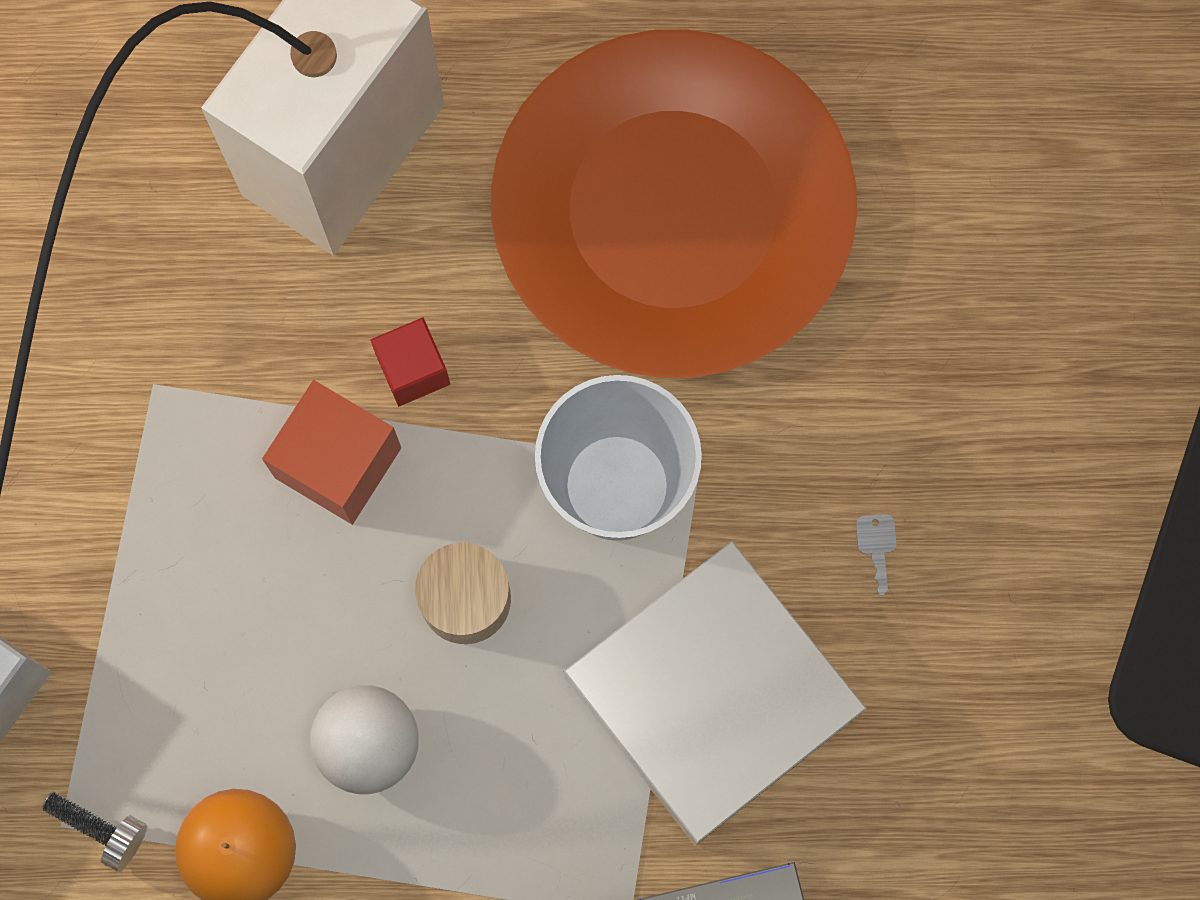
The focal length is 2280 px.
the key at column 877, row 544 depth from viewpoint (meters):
1.2
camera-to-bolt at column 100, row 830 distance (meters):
1.2
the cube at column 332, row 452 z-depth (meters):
1.2
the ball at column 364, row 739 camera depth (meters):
1.2
